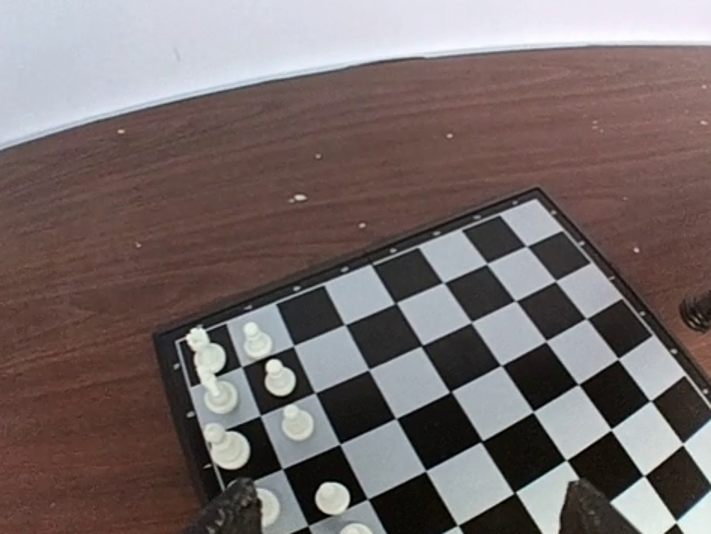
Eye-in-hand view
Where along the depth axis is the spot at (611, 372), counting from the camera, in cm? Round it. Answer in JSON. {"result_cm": 26}
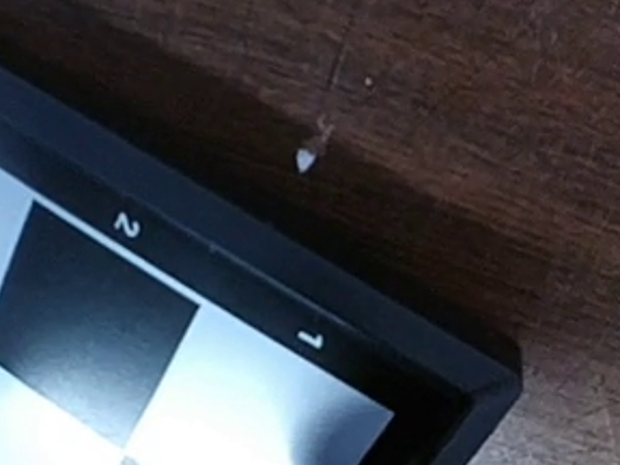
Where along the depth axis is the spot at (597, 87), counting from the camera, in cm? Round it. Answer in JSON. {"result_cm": 10}
